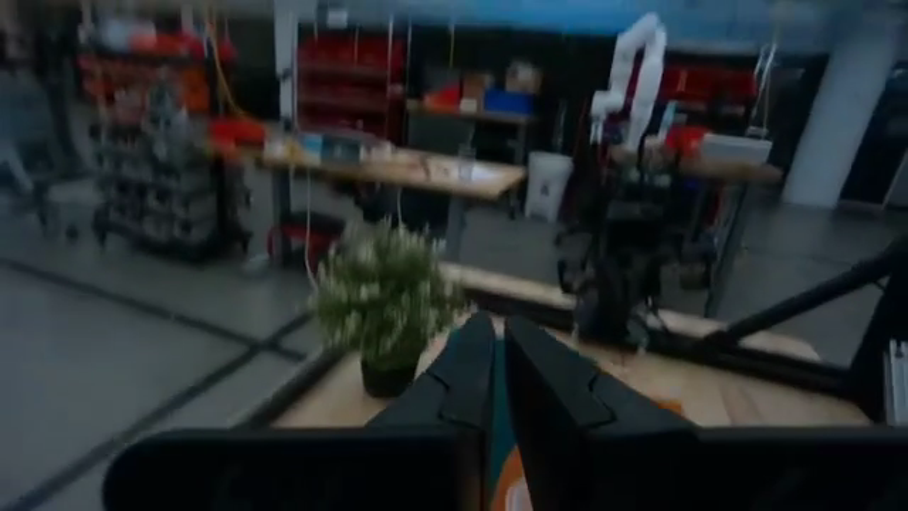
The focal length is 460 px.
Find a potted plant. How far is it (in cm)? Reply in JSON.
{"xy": [386, 300], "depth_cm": 49.9}
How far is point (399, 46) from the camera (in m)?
4.172
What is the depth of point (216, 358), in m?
2.179
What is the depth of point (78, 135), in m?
3.492
